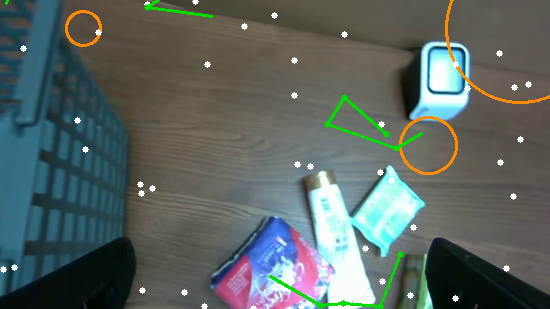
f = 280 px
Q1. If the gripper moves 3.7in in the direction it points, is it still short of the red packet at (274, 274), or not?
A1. yep

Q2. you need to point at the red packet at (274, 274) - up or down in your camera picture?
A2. down

